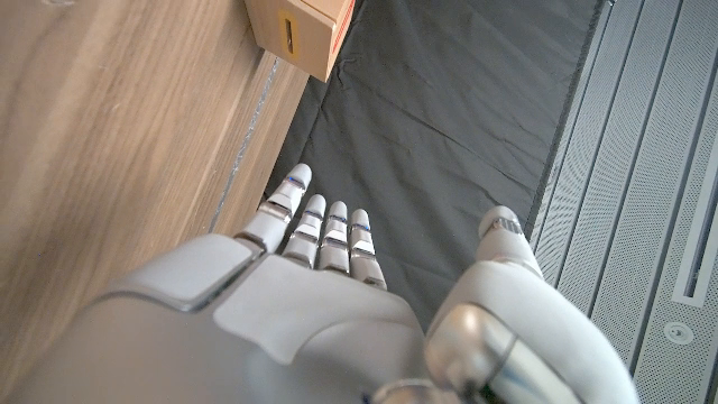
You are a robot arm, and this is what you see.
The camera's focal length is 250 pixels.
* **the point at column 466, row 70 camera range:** 0.751 m
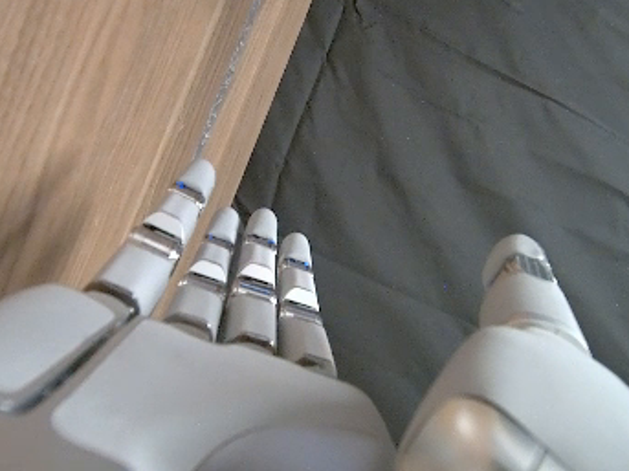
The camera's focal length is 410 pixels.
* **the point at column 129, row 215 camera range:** 0.278 m
